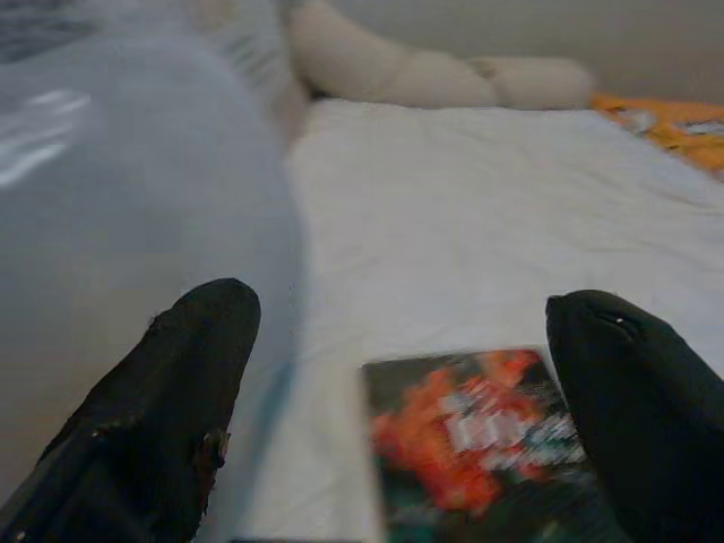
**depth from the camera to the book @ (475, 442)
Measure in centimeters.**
31 centimeters.

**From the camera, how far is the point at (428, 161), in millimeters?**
782 millimeters.

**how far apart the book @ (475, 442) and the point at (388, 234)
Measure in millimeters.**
298 millimeters.

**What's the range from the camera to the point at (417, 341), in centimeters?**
40 centimeters.

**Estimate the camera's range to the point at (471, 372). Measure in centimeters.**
35 centimeters.

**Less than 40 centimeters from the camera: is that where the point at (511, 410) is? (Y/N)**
Y.

